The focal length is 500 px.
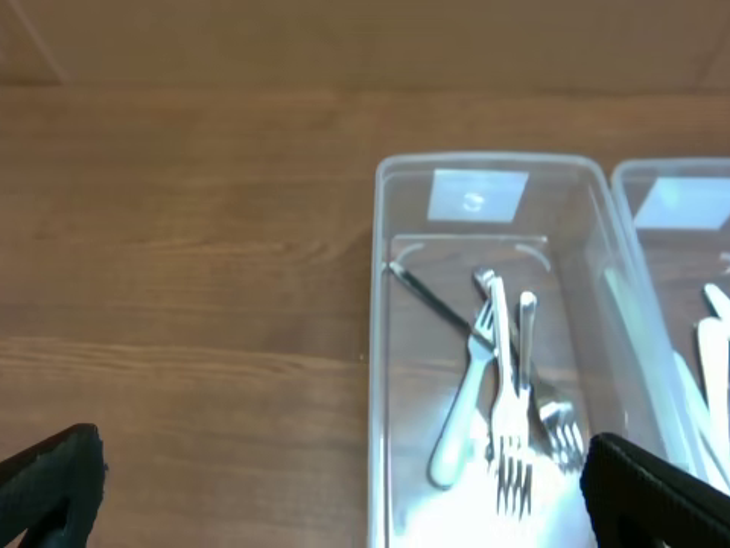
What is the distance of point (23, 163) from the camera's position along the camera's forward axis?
57.0 centimetres

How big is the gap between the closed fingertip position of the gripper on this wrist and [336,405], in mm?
318

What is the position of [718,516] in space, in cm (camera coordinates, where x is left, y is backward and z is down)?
(-4.5, -6.4, 3.1)

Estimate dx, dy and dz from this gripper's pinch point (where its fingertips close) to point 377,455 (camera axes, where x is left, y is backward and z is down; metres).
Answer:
(-0.012, -0.201, 0.075)

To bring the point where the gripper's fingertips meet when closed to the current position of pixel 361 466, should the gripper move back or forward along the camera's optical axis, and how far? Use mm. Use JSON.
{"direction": "forward", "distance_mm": 281}

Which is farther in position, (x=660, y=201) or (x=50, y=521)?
(x=660, y=201)

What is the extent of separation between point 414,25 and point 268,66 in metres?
0.186

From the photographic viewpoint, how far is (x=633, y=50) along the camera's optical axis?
573mm

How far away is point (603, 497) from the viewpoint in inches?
3.56

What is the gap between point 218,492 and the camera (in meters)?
0.366

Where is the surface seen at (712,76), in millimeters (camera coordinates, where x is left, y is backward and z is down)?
(-410, -594, -233)

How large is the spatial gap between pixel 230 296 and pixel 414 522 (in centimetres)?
25.2

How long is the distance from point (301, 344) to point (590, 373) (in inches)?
9.66

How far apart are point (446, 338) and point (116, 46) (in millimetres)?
538

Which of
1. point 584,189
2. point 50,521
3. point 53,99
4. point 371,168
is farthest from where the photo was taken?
point 53,99

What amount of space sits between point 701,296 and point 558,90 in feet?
1.005

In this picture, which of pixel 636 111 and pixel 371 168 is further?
pixel 636 111

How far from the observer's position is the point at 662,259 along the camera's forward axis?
0.478 meters

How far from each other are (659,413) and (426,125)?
15.61 inches

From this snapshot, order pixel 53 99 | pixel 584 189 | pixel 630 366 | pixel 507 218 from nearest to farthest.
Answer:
pixel 630 366 < pixel 584 189 < pixel 507 218 < pixel 53 99

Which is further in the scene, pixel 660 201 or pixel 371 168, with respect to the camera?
pixel 371 168

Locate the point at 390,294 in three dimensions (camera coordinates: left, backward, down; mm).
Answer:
(-23, -460, 19)

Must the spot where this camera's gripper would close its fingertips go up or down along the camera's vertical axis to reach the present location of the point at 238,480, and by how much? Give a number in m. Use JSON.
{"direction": "down", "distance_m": 0.123}

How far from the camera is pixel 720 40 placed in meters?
0.557

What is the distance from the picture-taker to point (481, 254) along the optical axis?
485 millimetres

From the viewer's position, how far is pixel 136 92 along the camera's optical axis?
64.1 cm

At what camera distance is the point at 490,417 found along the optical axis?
0.397m
